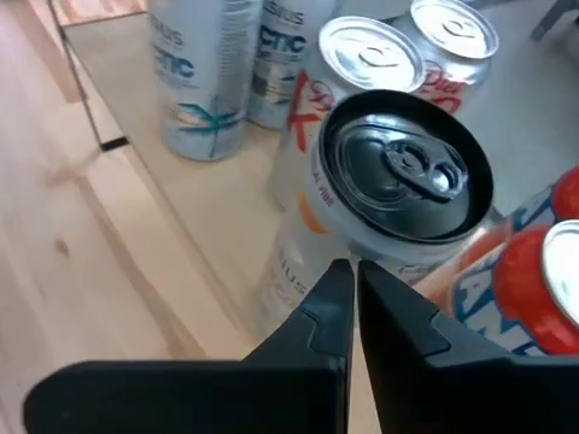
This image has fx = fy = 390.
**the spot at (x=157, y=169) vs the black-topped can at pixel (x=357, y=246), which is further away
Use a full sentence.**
Measured from the camera, the farther of the spot at (x=157, y=169) and the black-topped can at pixel (x=357, y=246) is the spot at (x=157, y=169).

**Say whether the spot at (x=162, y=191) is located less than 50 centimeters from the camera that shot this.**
Yes

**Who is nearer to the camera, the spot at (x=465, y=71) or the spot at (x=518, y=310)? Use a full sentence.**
Between the spot at (x=465, y=71) and the spot at (x=518, y=310), the one that comes first in depth is the spot at (x=518, y=310).

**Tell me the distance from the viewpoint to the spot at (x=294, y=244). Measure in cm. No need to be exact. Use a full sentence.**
The depth of the spot at (x=294, y=244) is 15 centimeters.

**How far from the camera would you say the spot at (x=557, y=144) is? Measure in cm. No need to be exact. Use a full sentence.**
The distance between the lens and the spot at (x=557, y=144) is 189 centimeters.

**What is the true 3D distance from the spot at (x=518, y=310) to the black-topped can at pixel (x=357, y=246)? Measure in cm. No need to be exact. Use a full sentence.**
The segment joining the spot at (x=518, y=310) and the black-topped can at pixel (x=357, y=246) has a length of 8 centimeters.

